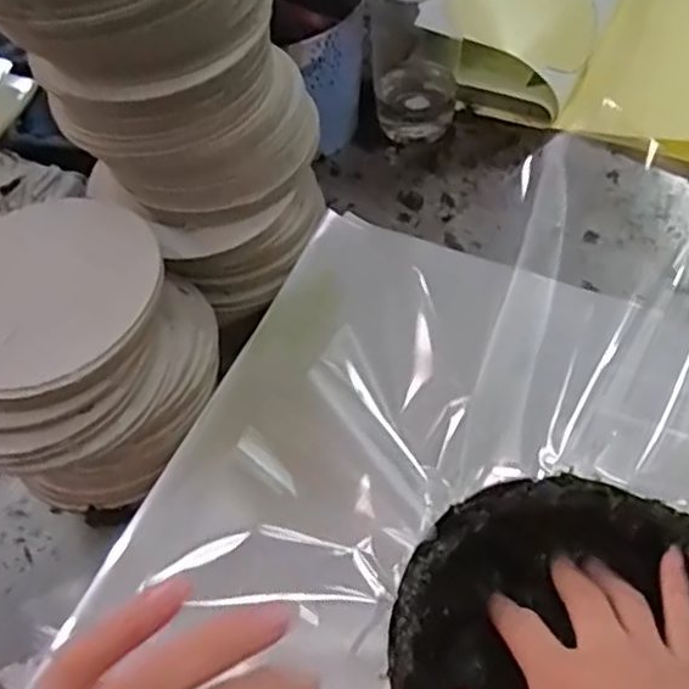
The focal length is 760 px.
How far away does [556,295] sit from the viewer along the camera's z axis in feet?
1.33

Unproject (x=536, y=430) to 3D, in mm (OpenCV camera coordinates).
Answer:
(103, 46, 408)

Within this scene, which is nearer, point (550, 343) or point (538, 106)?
point (550, 343)

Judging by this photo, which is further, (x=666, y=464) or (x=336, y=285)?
(x=336, y=285)

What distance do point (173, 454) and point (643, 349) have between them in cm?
30.0

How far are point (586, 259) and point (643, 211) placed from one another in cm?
7.2

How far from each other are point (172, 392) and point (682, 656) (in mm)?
320

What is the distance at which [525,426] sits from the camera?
16.08 inches

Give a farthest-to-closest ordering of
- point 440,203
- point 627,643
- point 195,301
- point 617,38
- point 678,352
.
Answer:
point 617,38 → point 440,203 → point 195,301 → point 678,352 → point 627,643

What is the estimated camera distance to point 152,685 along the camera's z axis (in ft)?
0.72

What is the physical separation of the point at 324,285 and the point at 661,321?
256mm

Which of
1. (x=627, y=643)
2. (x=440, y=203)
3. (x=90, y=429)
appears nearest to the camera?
(x=627, y=643)

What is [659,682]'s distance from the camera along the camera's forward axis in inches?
12.81

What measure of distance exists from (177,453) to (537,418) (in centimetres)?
23.6

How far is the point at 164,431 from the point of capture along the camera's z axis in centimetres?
49.5

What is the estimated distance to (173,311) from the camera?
0.50m

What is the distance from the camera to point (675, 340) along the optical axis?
0.39 metres

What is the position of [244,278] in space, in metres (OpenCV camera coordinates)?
(-0.076, -0.051, 0.574)

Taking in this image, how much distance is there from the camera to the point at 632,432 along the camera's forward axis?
0.40m

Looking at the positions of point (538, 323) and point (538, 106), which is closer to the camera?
point (538, 323)

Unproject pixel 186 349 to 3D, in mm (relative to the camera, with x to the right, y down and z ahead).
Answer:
(-104, 3, 502)

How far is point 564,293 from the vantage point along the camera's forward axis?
1.327 ft

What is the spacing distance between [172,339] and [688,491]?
1.032 ft
